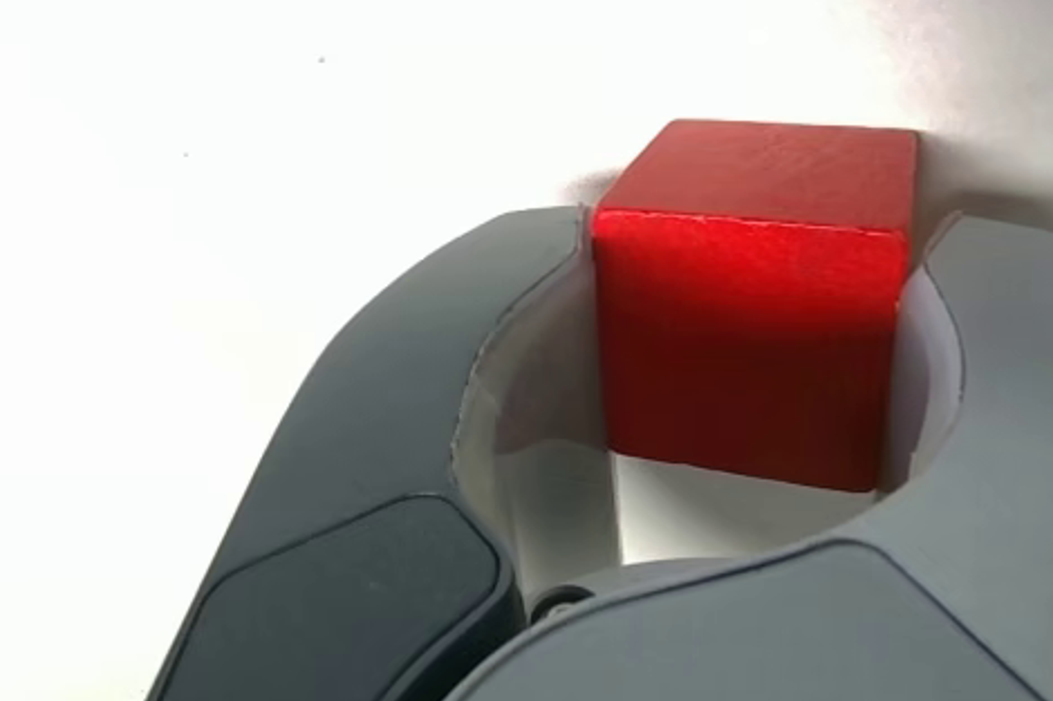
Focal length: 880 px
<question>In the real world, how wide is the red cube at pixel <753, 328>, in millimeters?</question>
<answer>My estimate is 38 millimeters.</answer>
